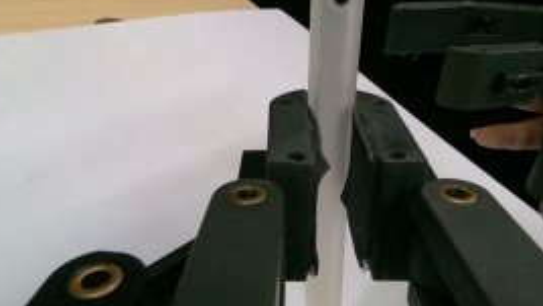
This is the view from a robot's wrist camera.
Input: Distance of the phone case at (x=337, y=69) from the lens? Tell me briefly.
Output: Approximately 0.099m.
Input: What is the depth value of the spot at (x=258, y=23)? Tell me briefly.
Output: Close to 0.554m.
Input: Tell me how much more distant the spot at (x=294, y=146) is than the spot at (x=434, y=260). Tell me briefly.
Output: Something like 0.021m.
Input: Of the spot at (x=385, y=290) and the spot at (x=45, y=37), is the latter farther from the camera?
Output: Yes
